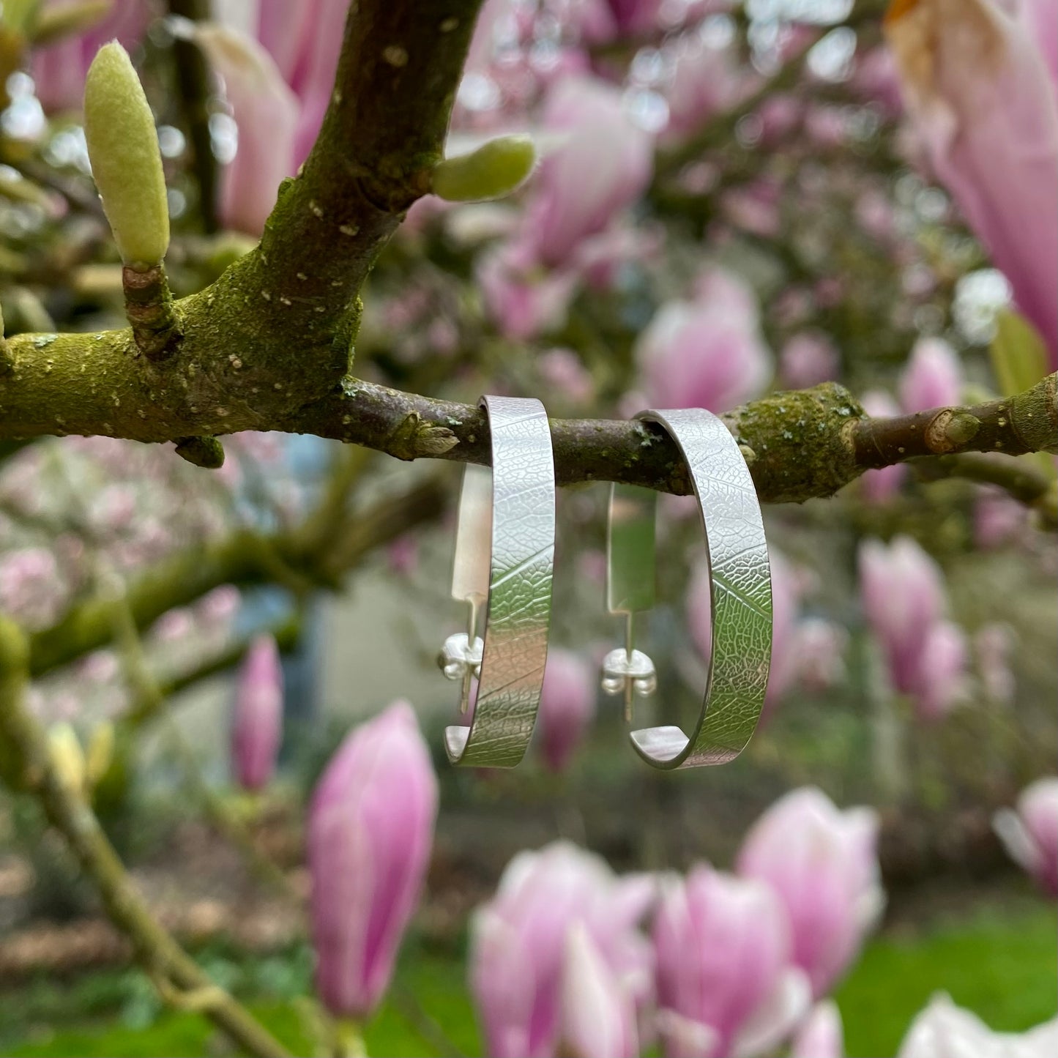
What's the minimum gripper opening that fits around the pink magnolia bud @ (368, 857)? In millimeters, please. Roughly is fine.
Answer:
24 mm
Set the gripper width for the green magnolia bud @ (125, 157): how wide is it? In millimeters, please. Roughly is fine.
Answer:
6 mm
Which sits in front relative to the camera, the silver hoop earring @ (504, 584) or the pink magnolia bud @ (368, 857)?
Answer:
the silver hoop earring
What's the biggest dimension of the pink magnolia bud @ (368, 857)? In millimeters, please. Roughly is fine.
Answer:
63 mm
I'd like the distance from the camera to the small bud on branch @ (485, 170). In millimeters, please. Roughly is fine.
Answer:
115 mm
